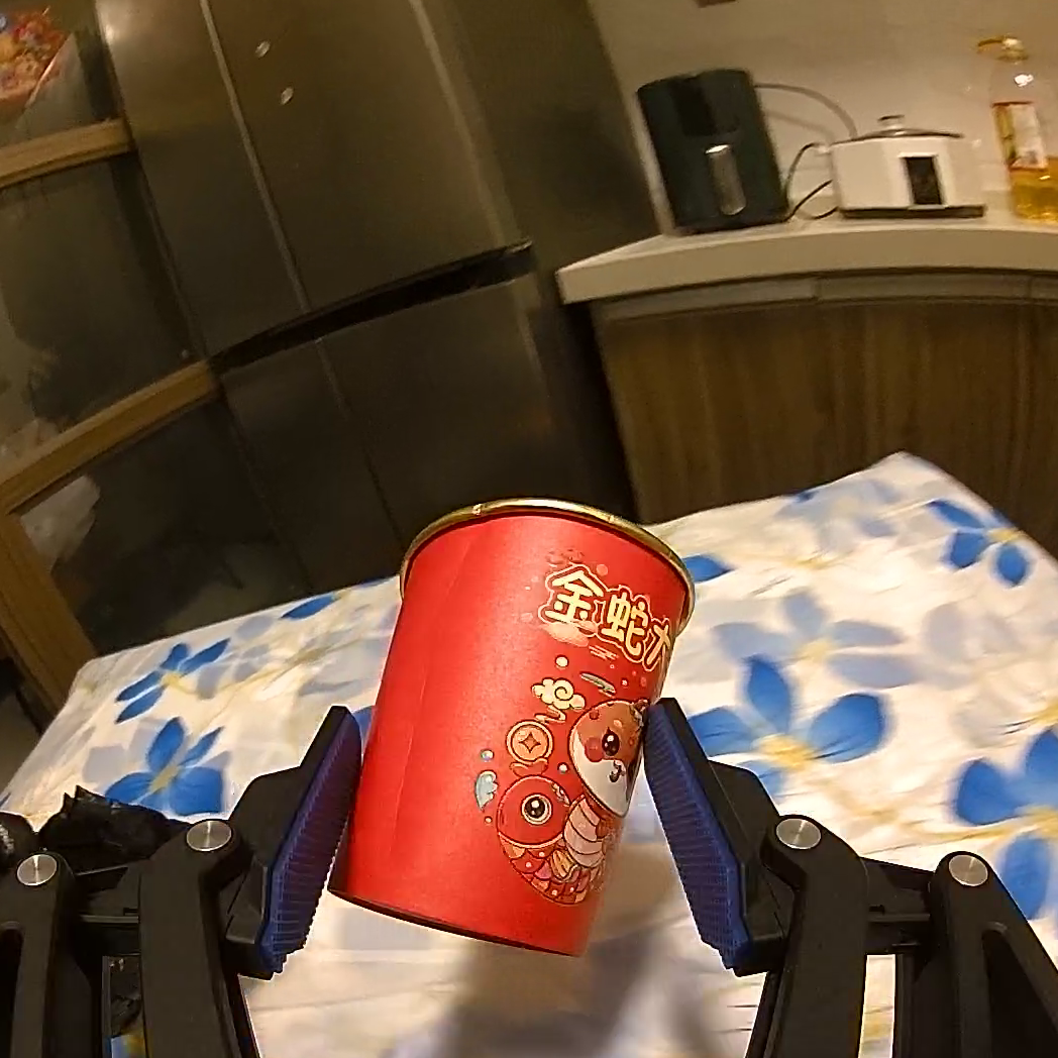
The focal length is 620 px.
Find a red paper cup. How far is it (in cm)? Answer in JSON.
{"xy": [510, 721], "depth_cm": 9.9}
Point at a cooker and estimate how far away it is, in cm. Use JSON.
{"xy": [909, 171], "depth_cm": 62.4}
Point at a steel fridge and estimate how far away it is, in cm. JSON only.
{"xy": [348, 226], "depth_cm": 75.2}
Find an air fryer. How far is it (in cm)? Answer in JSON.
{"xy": [712, 150], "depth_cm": 80.0}
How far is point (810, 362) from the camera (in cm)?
69.6
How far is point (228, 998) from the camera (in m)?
0.046
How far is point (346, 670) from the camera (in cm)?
36.2
